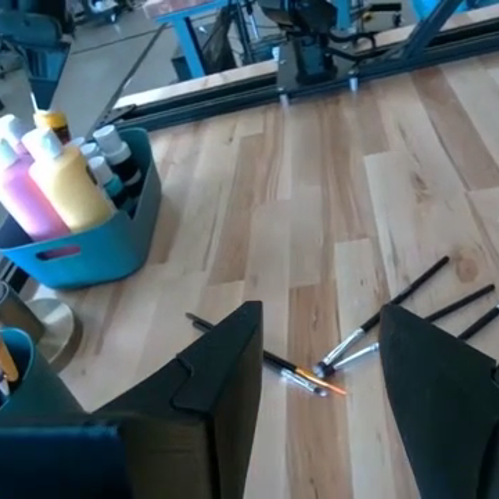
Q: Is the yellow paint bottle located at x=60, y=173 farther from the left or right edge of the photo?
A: right
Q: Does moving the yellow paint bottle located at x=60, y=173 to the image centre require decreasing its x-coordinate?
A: no
